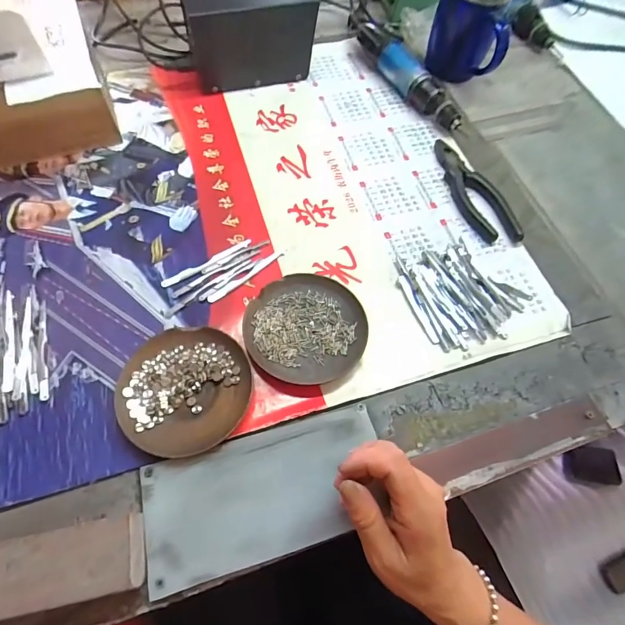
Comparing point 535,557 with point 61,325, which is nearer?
point 61,325

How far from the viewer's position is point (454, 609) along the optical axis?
28.3 cm

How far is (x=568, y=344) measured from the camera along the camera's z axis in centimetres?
41.7

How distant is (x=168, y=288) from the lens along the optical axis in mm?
418

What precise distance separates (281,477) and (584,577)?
2.801ft

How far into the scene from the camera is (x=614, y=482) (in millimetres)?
877

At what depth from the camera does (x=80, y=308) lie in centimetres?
40.6

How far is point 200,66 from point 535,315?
0.52 metres

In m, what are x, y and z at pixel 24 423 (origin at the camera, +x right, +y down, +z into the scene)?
(-0.250, 0.096, 0.351)

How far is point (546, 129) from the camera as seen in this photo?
571 millimetres

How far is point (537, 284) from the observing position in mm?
442

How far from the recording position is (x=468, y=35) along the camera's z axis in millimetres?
566

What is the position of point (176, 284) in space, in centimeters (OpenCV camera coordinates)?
(-14.2, -2.9, 42.1)

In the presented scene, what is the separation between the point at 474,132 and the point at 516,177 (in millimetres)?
86

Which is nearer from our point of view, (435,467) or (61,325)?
(435,467)

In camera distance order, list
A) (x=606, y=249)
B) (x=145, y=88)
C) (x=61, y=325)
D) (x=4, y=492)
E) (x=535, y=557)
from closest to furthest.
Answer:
(x=4, y=492), (x=61, y=325), (x=606, y=249), (x=145, y=88), (x=535, y=557)

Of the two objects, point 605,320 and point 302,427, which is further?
point 605,320

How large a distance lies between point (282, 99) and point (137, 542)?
54.4 centimetres

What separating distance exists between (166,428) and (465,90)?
604 mm

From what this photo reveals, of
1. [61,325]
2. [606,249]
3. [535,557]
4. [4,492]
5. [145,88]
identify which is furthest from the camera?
[535,557]

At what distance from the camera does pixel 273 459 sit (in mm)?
336

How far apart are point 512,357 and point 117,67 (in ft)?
2.10

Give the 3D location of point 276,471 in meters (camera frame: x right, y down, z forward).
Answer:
(-0.029, 0.129, 0.330)
